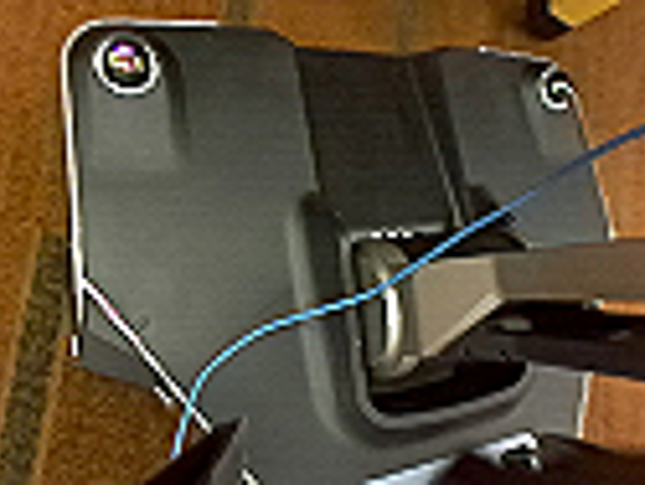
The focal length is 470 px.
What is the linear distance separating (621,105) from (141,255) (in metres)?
1.156

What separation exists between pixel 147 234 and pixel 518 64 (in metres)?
0.518

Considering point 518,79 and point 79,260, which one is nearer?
point 79,260

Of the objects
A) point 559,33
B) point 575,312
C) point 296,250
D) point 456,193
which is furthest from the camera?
point 559,33

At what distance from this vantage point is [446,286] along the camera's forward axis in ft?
1.121

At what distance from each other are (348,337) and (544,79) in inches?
17.82

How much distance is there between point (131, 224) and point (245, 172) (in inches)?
4.46

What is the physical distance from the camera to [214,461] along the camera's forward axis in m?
0.101

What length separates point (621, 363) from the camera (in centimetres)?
24.9

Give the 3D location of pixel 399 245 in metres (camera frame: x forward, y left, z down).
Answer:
(0.411, -0.067, 0.002)

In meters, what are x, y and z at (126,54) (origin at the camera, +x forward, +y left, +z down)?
(0.408, 0.172, -0.165)

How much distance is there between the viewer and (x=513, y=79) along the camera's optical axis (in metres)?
0.615

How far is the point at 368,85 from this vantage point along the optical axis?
1.885 ft

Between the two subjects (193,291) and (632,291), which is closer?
(632,291)

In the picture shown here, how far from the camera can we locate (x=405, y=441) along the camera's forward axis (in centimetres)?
43.8

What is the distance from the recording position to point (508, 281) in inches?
11.99

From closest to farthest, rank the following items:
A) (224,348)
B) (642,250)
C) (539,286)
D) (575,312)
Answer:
(642,250) < (539,286) < (575,312) < (224,348)

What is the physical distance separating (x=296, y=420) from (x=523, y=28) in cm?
96.5

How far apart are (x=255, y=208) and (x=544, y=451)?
0.381m

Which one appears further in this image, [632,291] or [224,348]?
[224,348]

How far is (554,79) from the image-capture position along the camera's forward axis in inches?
24.52

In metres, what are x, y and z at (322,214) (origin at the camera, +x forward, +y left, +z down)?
(0.445, 0.000, -0.027)

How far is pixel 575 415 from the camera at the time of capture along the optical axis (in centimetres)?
53.8
